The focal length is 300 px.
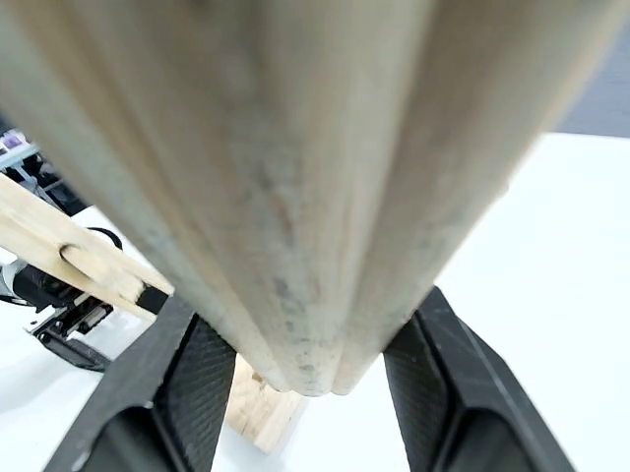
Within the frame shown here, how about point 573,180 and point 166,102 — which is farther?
point 573,180

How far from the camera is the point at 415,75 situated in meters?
0.03

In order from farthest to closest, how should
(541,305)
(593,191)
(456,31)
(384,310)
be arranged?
(593,191) > (541,305) > (384,310) > (456,31)

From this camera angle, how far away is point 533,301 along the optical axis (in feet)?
0.73

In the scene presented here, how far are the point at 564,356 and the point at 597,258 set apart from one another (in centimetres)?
9.5

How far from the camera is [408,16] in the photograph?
28 mm

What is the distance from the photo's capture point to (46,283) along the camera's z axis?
251 mm

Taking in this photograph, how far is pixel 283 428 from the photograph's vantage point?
199 millimetres

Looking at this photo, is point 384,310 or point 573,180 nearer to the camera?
point 384,310

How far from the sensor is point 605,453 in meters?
0.15

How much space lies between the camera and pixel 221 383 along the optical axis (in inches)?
2.97

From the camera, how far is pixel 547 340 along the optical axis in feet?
0.66

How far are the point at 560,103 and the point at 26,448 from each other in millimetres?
419

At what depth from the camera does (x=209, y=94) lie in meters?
0.03

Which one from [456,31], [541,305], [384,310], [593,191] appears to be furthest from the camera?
[593,191]

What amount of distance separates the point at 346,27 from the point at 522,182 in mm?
365

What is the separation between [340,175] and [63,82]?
30mm

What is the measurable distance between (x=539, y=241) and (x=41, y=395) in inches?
19.87

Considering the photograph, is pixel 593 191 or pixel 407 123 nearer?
pixel 407 123

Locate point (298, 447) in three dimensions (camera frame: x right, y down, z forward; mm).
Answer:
(-8, 129, 200)

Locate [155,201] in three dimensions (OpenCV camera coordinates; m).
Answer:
(-0.021, -0.007, 0.040)

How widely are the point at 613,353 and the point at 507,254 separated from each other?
0.10 m

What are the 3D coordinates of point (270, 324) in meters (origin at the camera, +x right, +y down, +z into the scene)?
(-0.008, 0.014, 0.062)
